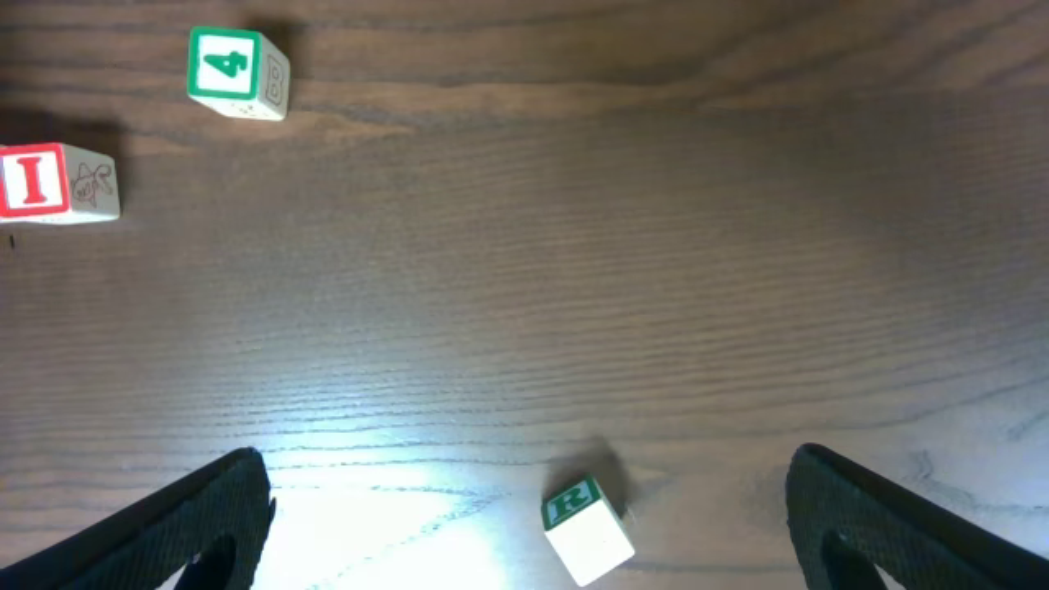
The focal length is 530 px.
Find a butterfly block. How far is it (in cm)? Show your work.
Pixel: (56, 177)
Endpoints: (59, 143), (59, 223)
Size in the image = 223 - 143 = 80 px
True size ≈ 3.4 cm
Distance from the camera = focal length · true size / size in the image = 530 · 3.4 / 80 = 22.5 cm
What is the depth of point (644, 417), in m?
0.264
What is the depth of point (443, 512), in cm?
26.3
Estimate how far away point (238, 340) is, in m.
0.256
